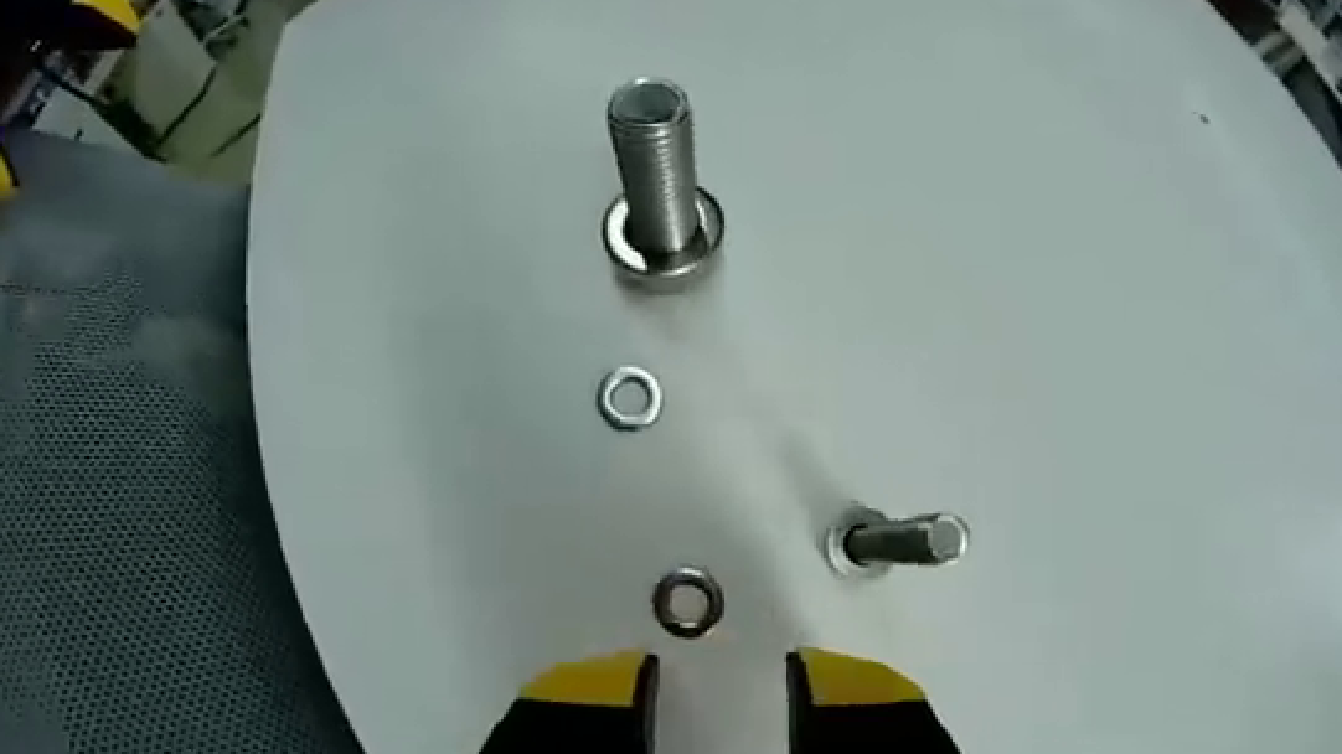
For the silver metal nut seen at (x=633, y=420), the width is 1.8 centimeters.
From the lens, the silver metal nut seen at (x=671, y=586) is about 14.0 centimeters away.
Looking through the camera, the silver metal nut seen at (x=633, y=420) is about 15.0 centimeters away.
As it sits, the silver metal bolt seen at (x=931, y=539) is 6.1 centimeters tall.
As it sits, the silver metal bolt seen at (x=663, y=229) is 6.7 centimeters tall.
